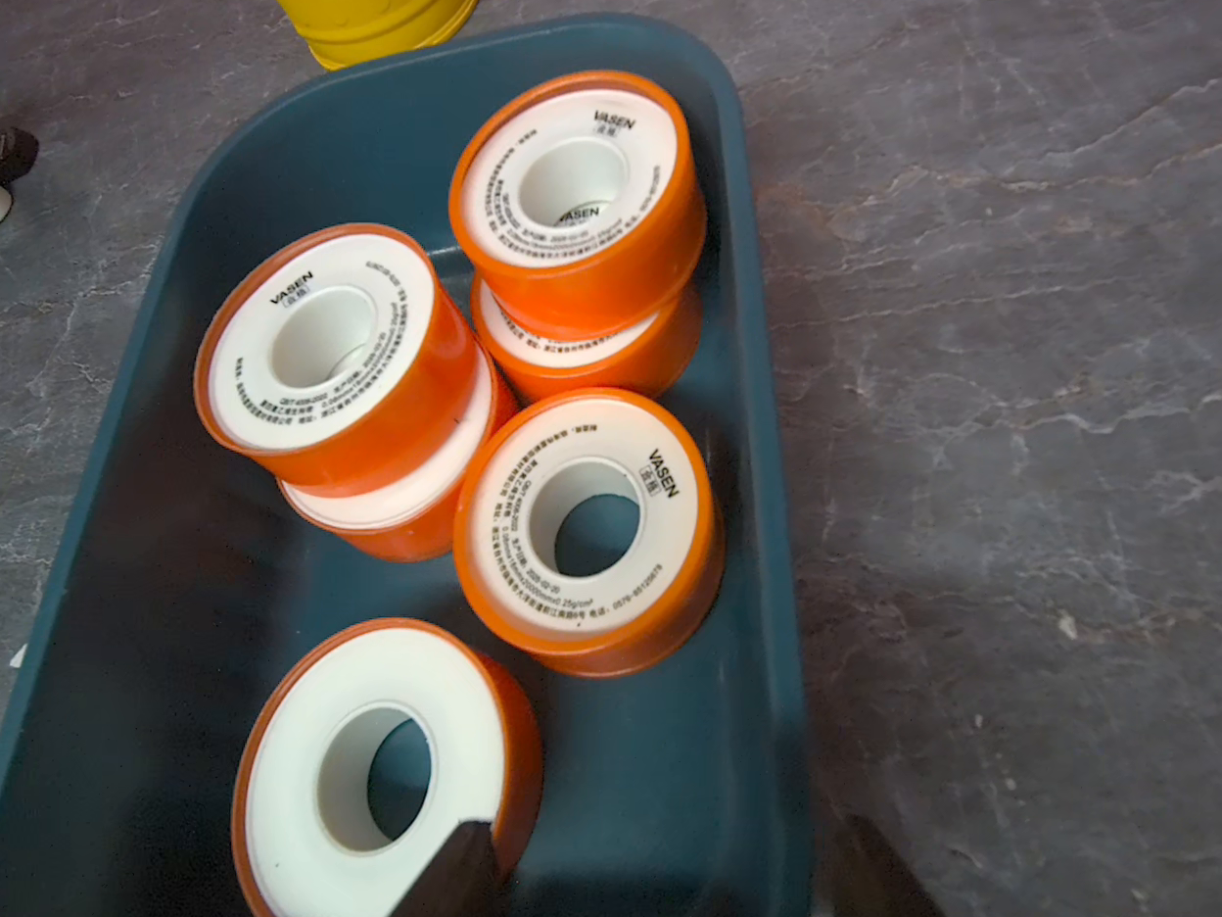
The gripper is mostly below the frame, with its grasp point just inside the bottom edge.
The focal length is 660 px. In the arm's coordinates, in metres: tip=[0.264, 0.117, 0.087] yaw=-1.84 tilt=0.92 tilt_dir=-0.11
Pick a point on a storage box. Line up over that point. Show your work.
Storage box: pixel (153, 570)
Where the gripper would land: (720, 845)
Error right in the image ~ -0.135 m
Error up in the image ~ 0.057 m
Image right, in the arm's axes = (cos(yaw), sin(yaw)) = (cos(-1.84), sin(-1.84)) = (-0.266, -0.964)
Image up, in the arm's axes = (-sin(yaw), cos(yaw)) = (0.964, -0.266)
Move = error right * image right + error up * image up = -0.135 * (-0.266, -0.964) + 0.057 * (0.964, -0.266) = (0.091, 0.115) m
Goal = tip + move = (0.264, 0.117) + (0.091, 0.115) = (0.355, 0.232) m
Distance to move = sqrt(0.091**2 + 0.115**2) = 0.147 m
Lined up to begin with (within 0.02 m)? 0.147 >= 0.02, so no
